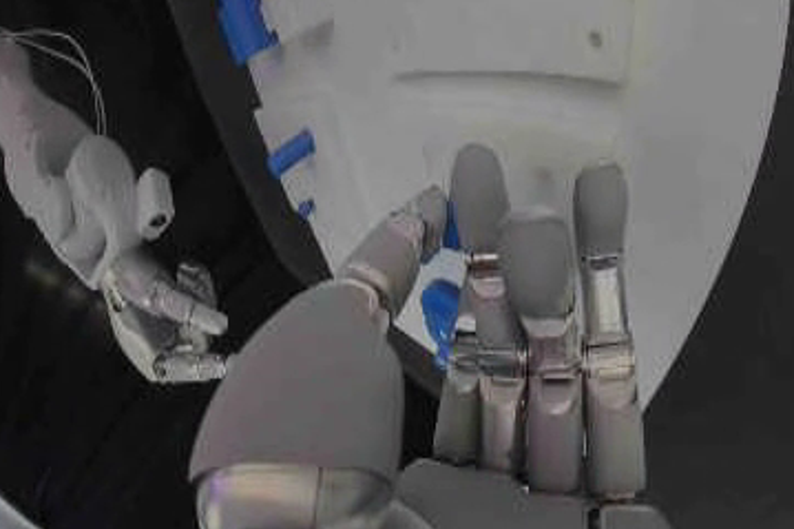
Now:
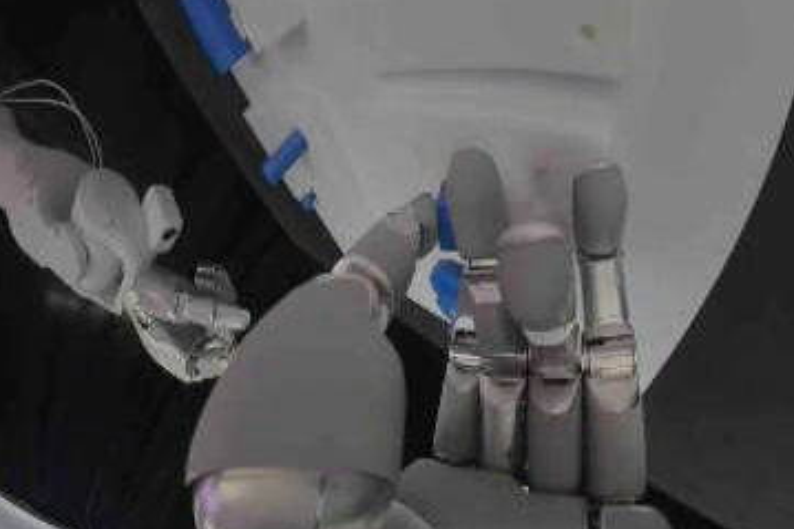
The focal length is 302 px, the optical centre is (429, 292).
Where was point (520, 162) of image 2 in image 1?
[525, 169]
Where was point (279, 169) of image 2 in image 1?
[280, 167]
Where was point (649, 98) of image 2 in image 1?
[648, 113]
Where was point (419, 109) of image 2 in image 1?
[431, 113]
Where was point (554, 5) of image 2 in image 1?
[567, 20]
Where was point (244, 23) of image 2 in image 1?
[272, 16]
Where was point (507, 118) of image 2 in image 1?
[516, 124]
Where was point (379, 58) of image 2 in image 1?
[399, 60]
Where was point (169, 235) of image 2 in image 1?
[157, 223]
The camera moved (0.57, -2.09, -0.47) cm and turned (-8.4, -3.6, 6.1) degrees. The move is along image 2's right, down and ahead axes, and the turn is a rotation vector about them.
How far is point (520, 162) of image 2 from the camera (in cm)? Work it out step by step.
In image 1: (525, 169)
Lens distortion: too large to triangulate
Depth by eye: about 11.5 cm
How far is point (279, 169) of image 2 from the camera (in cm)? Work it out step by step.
In image 1: (280, 167)
Lens distortion: too large to triangulate
Depth by eye: about 18.7 cm
